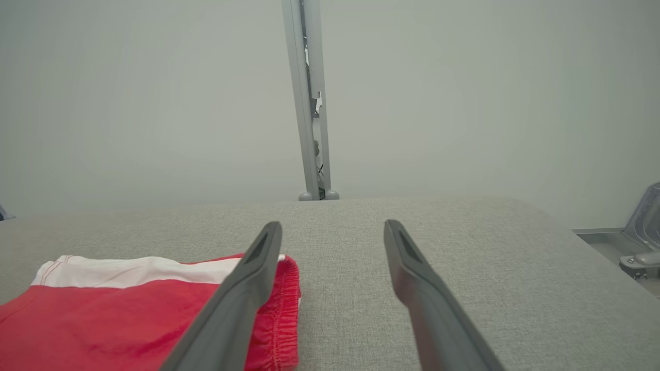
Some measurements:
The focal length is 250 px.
pixel column 131, row 66-pixel column 390, row 343 closer to camera: Pixel column 390, row 343
pixel column 443, row 26 or pixel column 336, row 301 farther away: Pixel column 443, row 26
pixel column 604, row 113 camera depth: 59.7 centimetres
straight-line distance pixel column 369, row 72 to pixel column 336, row 301: 53.1 centimetres
